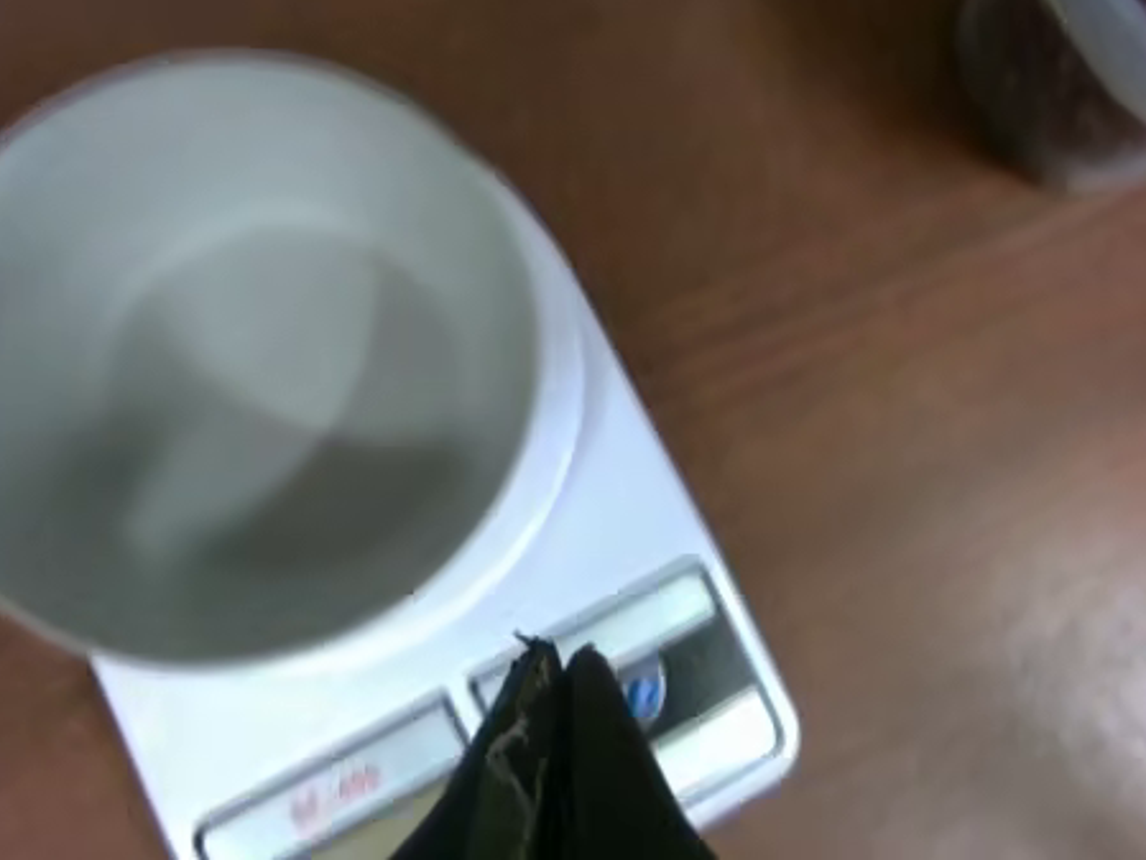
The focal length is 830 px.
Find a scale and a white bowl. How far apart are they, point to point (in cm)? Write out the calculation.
Scale: pixel (297, 756), depth ≈ 20.4 cm
White bowl: pixel (233, 378), depth ≈ 20.0 cm
Offset in the image plane ≈ 9.4 cm
Depth offset = 20.4 - 20.0 = 0.4 cm
Straight-line distance = sqrt(offset in the image plane^2 + depth offset^2) = sqrt(9.4^2 + 0.4^2) = 9.4 cm
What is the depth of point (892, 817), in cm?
23.6
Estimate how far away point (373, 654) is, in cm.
20.9
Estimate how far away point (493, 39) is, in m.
0.271
